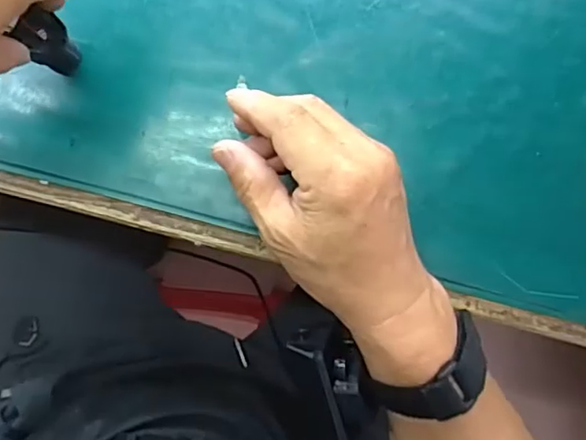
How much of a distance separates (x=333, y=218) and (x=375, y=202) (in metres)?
0.022

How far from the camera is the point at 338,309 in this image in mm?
306

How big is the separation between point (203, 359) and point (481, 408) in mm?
304

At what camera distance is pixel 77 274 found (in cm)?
57.5

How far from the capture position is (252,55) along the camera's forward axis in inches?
14.05

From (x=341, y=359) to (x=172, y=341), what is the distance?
28.0 cm

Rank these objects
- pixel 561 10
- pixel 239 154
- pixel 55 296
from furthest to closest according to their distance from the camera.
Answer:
pixel 55 296
pixel 561 10
pixel 239 154

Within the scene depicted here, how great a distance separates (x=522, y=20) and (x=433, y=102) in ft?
0.252

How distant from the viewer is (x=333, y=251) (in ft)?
0.941

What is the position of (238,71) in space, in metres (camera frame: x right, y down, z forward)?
(-0.035, -0.095, 0.357)

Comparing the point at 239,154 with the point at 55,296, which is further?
the point at 55,296

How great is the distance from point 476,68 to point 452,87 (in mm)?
19

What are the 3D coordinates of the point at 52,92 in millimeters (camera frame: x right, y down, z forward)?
(-154, -82, 355)

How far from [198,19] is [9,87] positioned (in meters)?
0.128

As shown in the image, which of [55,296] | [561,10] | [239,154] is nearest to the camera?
[239,154]

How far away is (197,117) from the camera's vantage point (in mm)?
357

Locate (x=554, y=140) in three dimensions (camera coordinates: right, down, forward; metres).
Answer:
(0.157, -0.050, 0.354)

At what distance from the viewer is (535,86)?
35.5 cm

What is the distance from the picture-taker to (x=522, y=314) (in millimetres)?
362

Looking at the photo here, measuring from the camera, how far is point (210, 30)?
1.169 ft

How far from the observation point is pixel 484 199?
1.173ft

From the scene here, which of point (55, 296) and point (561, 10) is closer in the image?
point (561, 10)
